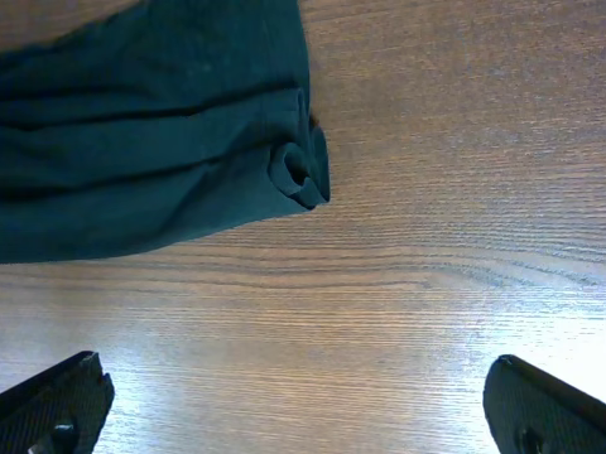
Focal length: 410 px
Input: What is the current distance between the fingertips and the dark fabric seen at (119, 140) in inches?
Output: 9.9 in.
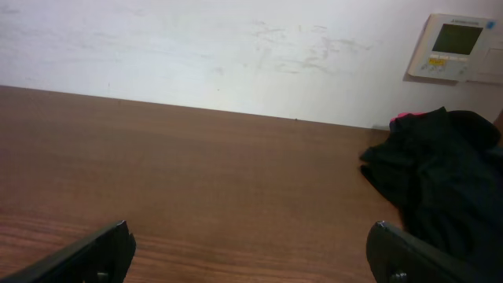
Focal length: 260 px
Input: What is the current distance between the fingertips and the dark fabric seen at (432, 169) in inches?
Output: 15.7 in.
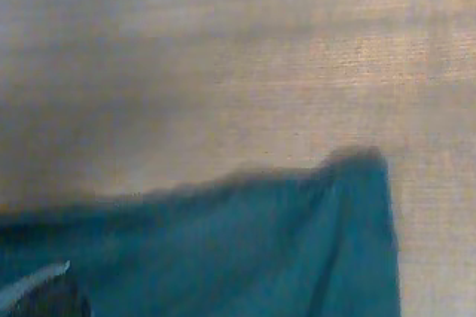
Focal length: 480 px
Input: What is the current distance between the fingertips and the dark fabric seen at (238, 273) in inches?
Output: 7.2 in.
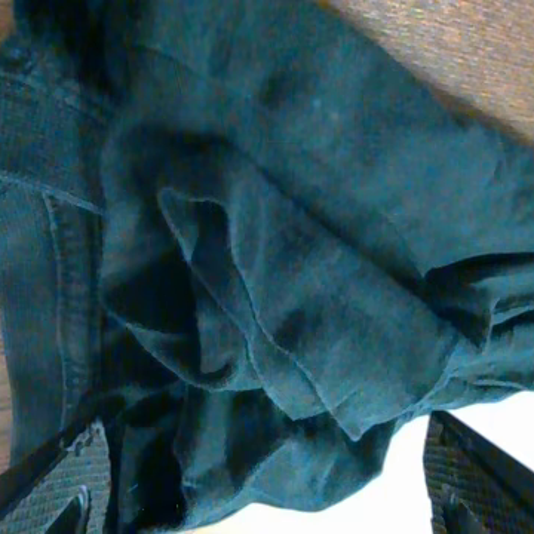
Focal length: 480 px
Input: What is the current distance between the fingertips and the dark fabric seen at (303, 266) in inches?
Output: 2.2 in.
